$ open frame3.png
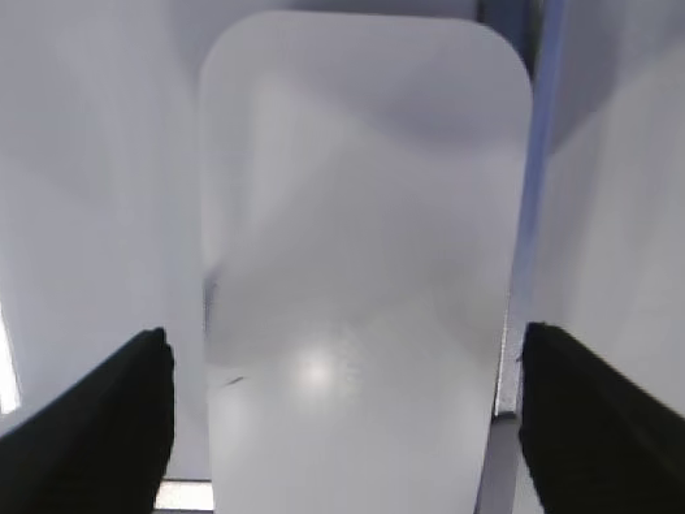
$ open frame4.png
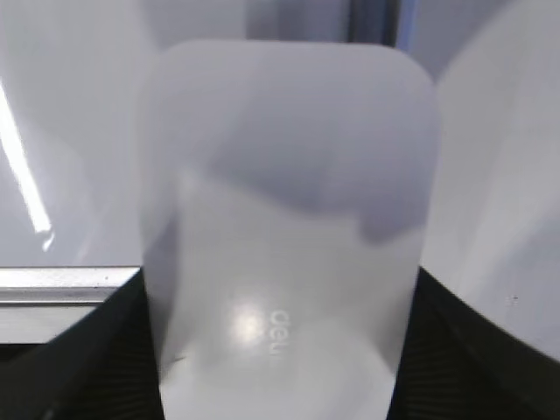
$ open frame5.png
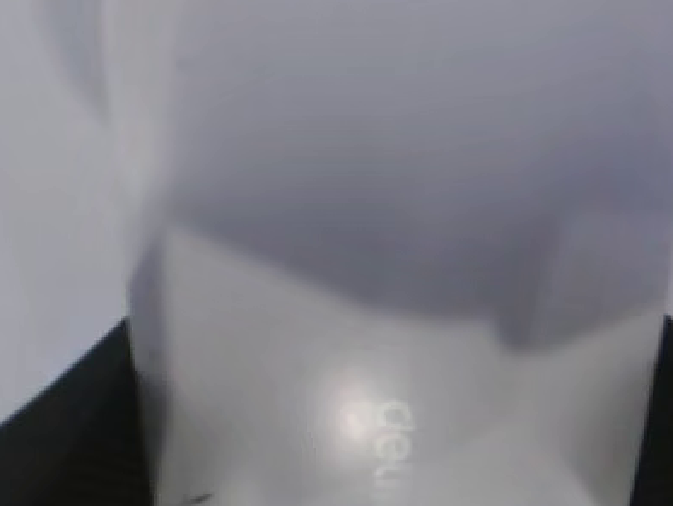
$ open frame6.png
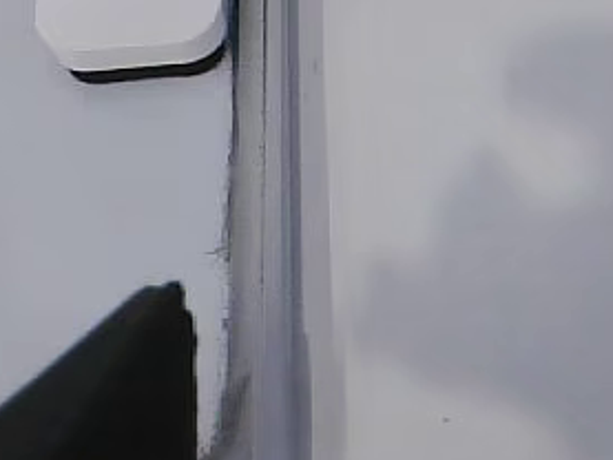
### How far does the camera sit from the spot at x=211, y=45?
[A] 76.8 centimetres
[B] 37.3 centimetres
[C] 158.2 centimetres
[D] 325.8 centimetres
B

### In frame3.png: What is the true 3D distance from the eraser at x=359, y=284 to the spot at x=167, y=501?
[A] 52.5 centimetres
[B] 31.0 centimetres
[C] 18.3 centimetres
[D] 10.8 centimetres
D

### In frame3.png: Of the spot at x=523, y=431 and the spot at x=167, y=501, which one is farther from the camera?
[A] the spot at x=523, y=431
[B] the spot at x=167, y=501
B

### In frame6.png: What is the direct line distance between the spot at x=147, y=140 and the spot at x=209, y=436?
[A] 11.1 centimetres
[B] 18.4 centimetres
A

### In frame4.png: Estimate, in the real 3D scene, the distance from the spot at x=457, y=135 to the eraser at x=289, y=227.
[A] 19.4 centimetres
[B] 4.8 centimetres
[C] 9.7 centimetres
C

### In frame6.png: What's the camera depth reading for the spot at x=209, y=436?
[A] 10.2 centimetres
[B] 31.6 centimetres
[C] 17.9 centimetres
B

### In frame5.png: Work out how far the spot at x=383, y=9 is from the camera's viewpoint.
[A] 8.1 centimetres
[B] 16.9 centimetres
A

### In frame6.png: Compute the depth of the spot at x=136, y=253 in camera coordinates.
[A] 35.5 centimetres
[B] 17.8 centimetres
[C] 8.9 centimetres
A

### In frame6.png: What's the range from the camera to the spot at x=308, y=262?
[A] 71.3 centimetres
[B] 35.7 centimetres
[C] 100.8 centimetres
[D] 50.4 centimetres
B

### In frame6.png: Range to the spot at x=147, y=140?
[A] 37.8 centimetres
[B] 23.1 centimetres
A

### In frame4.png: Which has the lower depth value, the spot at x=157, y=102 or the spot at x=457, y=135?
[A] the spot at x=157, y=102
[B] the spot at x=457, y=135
A

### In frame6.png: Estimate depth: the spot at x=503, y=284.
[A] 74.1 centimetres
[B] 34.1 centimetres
B

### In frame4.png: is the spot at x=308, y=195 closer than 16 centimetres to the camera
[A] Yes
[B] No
A

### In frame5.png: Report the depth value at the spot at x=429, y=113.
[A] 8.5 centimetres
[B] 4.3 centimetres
A

